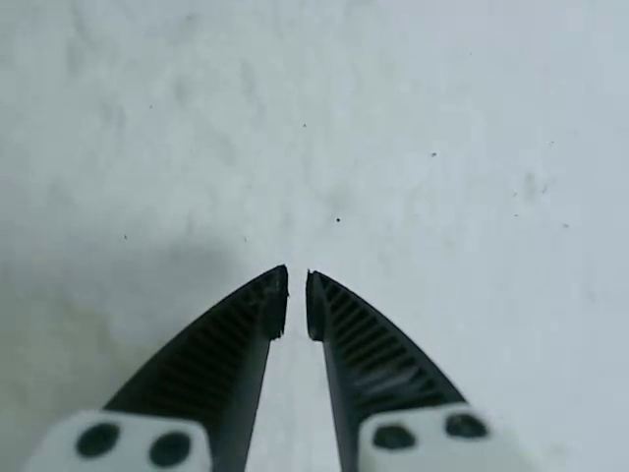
The z-distance from the camera to the spot at (x=346, y=38) is 7.4 in.
From the look of it, the spot at (x=450, y=119) is 7.9 in from the camera.
From where the picture was taken, the spot at (x=575, y=422) is about 7.9 in away.
In camera coordinates, the spot at (x=75, y=180) has a depth of 5.5 in.
From where the picture was taken, the spot at (x=555, y=126) is about 9.0 in away.
distance from the spot at (x=546, y=152) to the spot at (x=450, y=119) is roughly 2.3 in
The distance from the spot at (x=75, y=180) to the spot at (x=585, y=411) is 9.1 in.
